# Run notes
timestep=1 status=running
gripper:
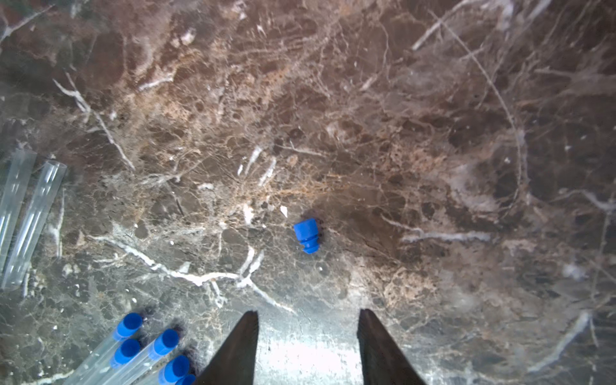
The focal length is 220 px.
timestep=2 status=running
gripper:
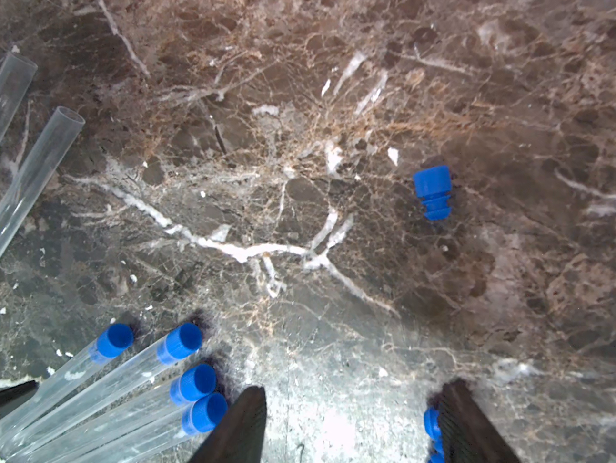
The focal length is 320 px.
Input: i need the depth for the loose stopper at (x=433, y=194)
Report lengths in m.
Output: Somewhere near 0.138 m.
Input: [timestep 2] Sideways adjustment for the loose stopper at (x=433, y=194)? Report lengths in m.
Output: Something like 0.036 m right.
